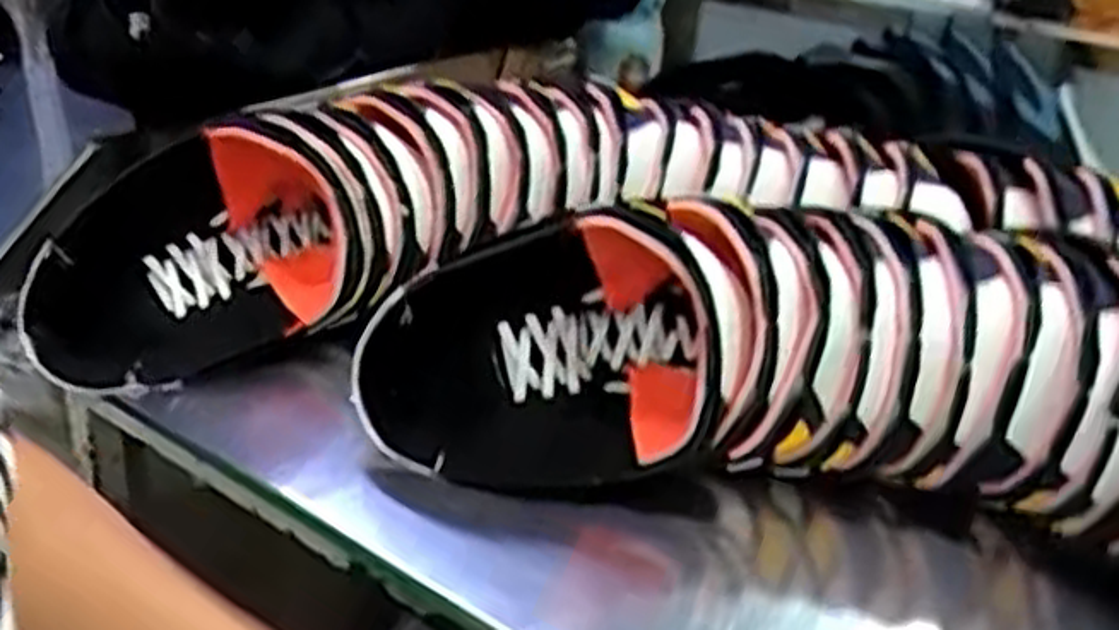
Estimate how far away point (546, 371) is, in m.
0.591
